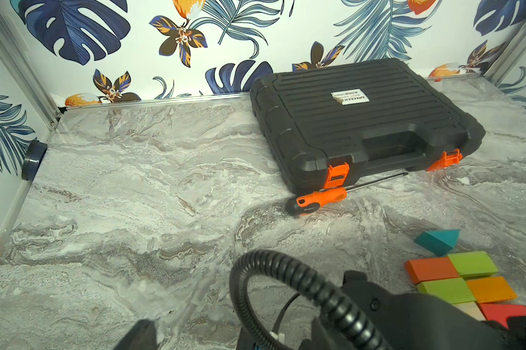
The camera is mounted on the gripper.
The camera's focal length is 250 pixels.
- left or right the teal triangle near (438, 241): right
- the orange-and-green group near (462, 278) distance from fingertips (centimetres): 40.8
